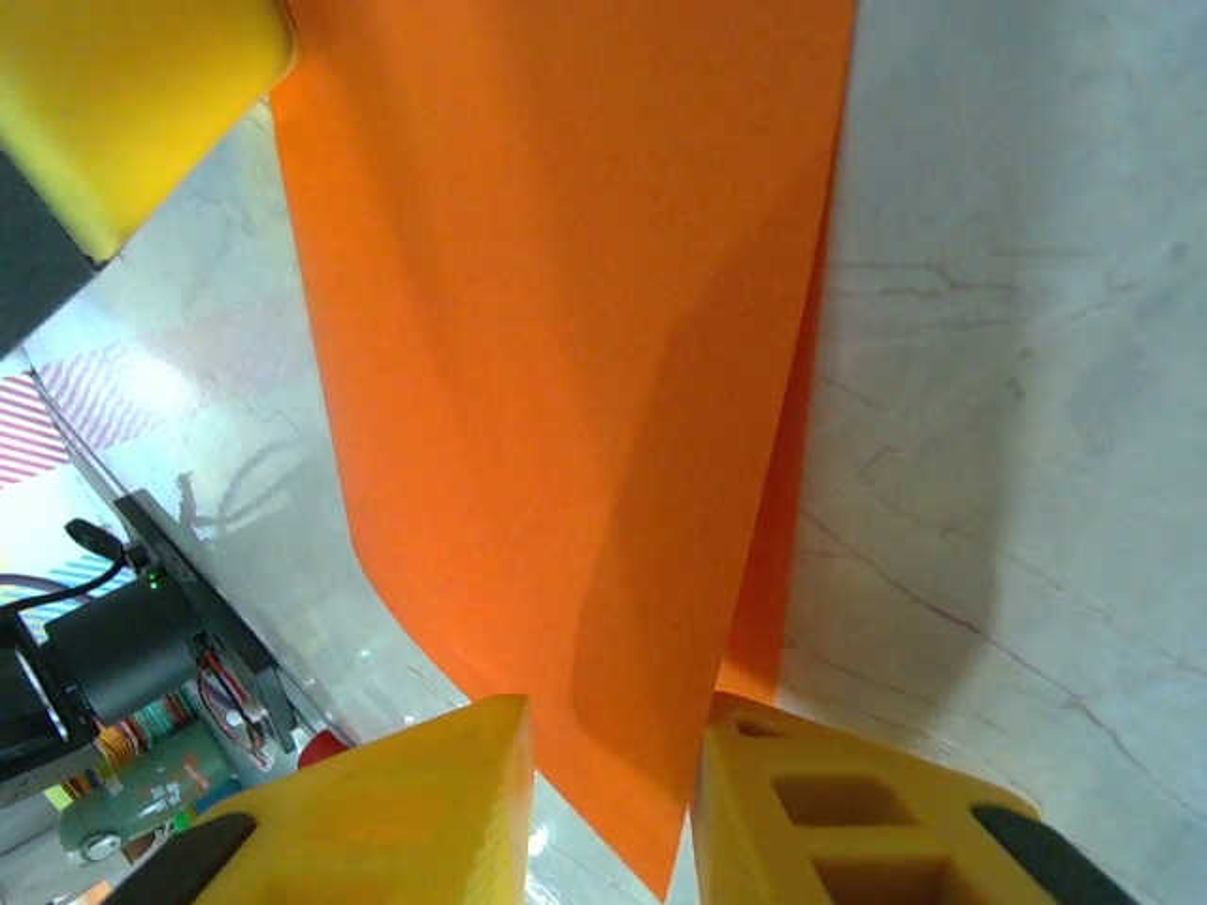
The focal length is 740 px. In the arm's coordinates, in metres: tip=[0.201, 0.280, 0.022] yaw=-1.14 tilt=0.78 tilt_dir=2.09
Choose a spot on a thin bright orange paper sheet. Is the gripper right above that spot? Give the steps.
Thin bright orange paper sheet: at (555, 202)
Where the gripper would land: (662, 687)
Gap right in the image ≈ -0.017 m
Gap up in the image ≈ 0.061 m
Image right, in the arm's axes = (cos(yaw), sin(yaw)) = (cos(-1.14), sin(-1.14)) = (0.418, -0.909)
Image up, in the arm's axes = (-sin(yaw), cos(yaw)) = (0.909, 0.418)
Move = gap right · image right + gap up · image up = -0.017 · (0.418, -0.909) + 0.061 · (0.909, 0.418) = (0.048, 0.041) m
Target = tip + move = (0.201, 0.280) + (0.048, 0.041) = (0.249, 0.321) m
Distance to move = √(0.048² + 0.041²) = 0.063 m
Lined up (within 0.02 m)? 0.063 ≥ 0.02, so no
